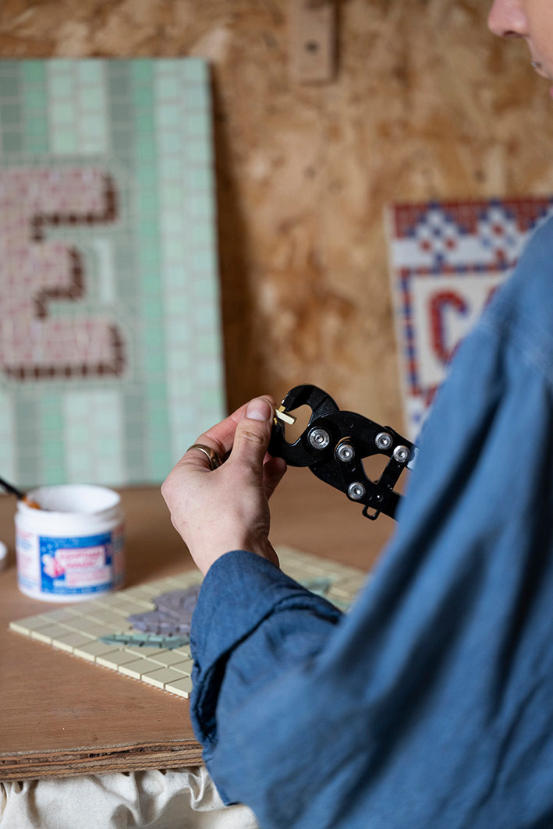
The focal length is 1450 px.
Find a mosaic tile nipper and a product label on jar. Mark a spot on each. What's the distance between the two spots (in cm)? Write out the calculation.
Mosaic tile nipper: pixel (343, 449), depth ≈ 95.3 cm
Product label on jar: pixel (79, 563), depth ≈ 114.0 cm
Difference across the image ≈ 22.0 cm
Depth difference = 114.0 - 95.3 = 18.7 cm
Total distance = sqrt(difference across the image^2 + depth difference^2) = sqrt(22.0^2 + 18.7^2) = 28.9 cm
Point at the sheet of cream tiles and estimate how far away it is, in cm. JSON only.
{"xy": [139, 600], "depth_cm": 114.6}
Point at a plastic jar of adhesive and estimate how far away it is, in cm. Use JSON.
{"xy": [69, 543], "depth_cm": 113.0}
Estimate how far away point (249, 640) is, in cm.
75.6
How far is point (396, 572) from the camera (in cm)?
68.9
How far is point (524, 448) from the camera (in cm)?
68.0
